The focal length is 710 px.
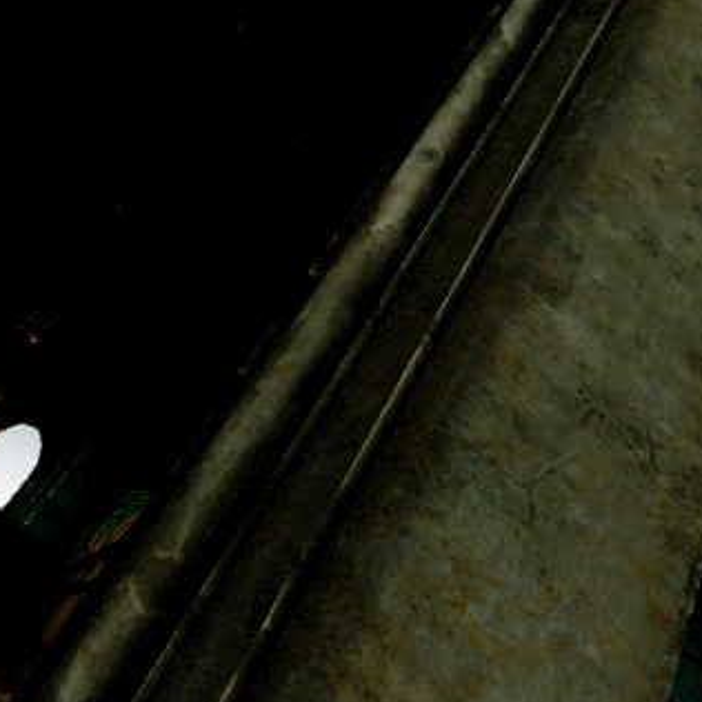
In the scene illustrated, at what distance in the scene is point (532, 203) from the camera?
4.25 ft

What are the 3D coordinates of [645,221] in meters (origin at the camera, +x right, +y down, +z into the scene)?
(0.53, -0.24, 1.34)

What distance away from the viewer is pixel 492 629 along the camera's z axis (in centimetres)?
97

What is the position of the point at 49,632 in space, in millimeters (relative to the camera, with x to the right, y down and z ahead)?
(-2275, 2101, 5228)

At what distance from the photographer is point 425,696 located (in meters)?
0.91

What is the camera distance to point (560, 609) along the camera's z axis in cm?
103

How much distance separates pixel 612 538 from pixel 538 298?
15.0 inches

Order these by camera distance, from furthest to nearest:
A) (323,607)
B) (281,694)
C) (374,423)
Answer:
(374,423) → (323,607) → (281,694)

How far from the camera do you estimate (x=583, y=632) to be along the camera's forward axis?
3.38ft

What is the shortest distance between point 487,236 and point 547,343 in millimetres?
228

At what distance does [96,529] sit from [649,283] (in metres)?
13.2

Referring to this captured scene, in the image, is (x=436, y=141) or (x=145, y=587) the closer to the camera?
(x=145, y=587)

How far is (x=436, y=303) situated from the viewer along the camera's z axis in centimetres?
125

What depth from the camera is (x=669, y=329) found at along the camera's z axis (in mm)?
1281

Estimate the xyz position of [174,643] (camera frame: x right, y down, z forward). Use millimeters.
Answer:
(-238, 386, 939)

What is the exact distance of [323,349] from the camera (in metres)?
1.19

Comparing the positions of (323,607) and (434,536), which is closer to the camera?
(323,607)

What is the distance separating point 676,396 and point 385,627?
65 centimetres

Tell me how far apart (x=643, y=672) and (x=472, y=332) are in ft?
1.75

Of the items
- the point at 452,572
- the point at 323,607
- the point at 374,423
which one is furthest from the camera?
the point at 374,423

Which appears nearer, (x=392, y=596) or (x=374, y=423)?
(x=392, y=596)

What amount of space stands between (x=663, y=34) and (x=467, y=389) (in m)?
1.00

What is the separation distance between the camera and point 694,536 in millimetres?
1162
